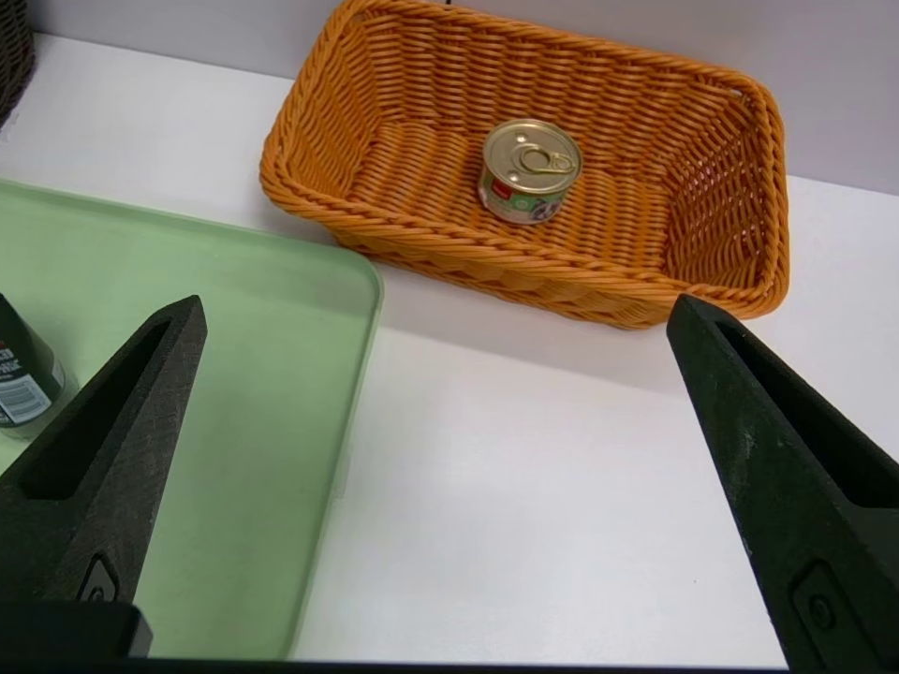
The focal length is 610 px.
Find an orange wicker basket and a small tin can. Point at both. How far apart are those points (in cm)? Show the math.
Orange wicker basket: at (425, 71), depth ≈ 44.1 cm
Small tin can: at (533, 153), depth ≈ 41.1 cm
Gap across the image ≈ 9.9 cm
Depth gap = 44.1 - 41.1 = 3.0 cm
Distance = √(gap across the image² + depth gap²) = √(9.9² + 3.0²) = 10.3 cm
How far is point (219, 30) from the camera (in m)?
0.479
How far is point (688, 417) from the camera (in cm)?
37.4
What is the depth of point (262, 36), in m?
0.474
